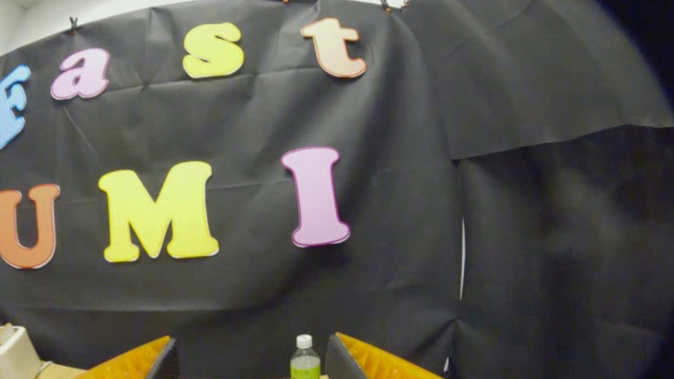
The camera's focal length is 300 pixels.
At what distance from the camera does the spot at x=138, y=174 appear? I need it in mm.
707
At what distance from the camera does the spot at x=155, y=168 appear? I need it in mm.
727
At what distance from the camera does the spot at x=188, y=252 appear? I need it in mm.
719
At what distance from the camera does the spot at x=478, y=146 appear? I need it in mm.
826
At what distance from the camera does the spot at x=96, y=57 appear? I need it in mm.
670
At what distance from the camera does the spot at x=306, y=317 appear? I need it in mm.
768
